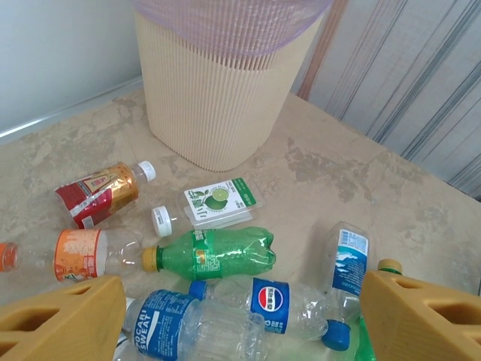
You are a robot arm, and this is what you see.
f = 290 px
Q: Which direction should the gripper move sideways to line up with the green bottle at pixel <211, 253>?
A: left
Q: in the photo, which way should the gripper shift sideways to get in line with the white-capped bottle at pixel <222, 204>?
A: left
